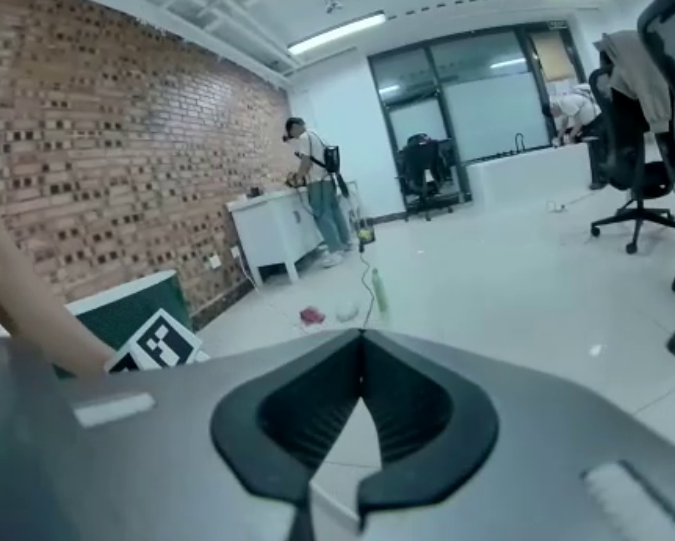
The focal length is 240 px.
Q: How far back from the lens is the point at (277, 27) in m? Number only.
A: 1.91
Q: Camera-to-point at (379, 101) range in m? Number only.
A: 2.77
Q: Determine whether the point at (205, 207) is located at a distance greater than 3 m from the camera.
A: No.
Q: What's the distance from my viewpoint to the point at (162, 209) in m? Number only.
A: 1.42
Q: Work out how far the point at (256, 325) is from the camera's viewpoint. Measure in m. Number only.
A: 1.52
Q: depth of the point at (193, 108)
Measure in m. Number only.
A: 1.58
